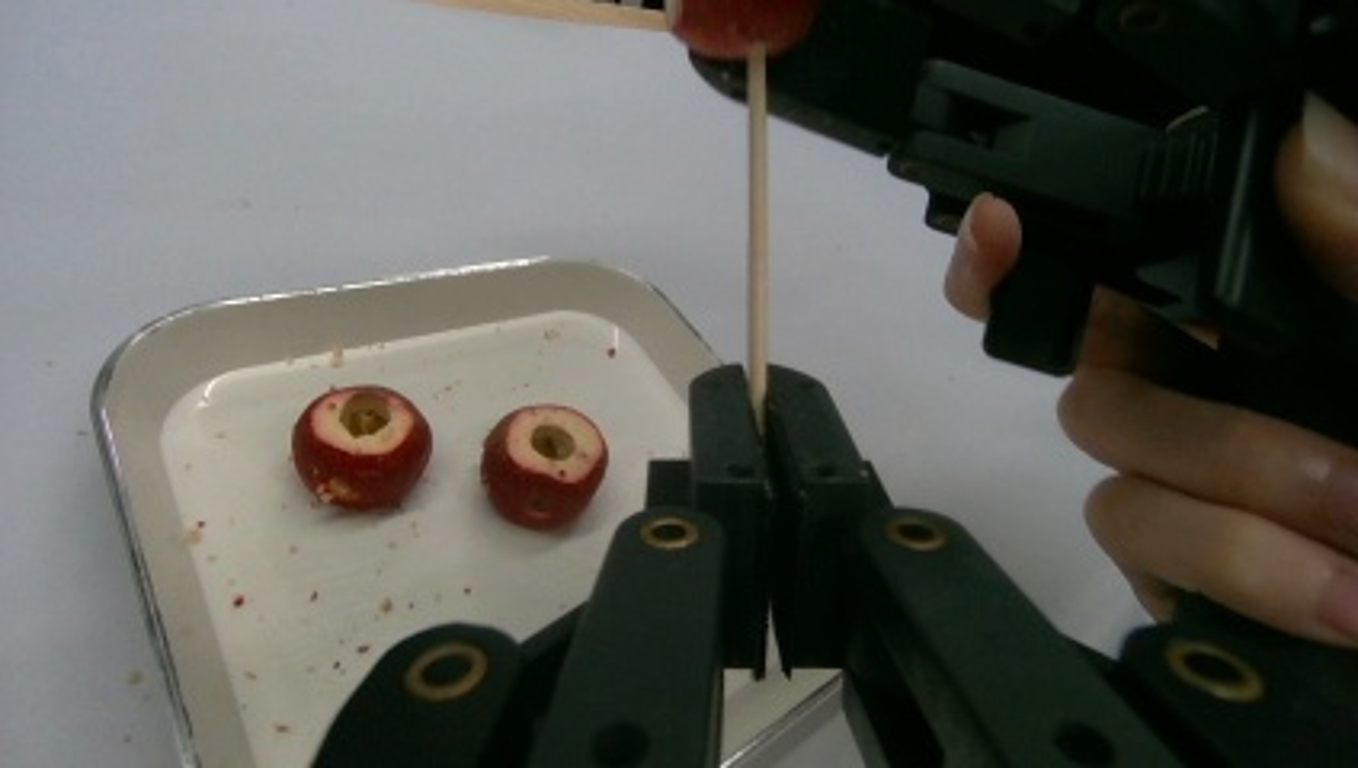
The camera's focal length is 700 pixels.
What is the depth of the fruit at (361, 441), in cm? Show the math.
Real span: about 2.8 cm
Edge pixels: (361, 388), (361, 507)
Span in pixels = 507 - 388 = 119 px
Depth = focal length * real span / span in pixels = 700 * 2.8 / 119 = 16.5 cm
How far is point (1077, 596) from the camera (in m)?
0.227
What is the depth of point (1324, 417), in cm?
10.4
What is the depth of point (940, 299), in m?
0.344
